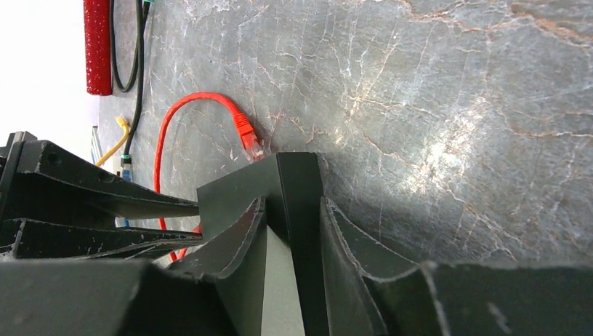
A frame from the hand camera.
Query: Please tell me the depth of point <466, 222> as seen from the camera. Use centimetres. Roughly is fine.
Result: 10 cm
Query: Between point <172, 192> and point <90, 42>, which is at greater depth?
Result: point <90, 42>
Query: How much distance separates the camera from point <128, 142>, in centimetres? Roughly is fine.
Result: 47 cm
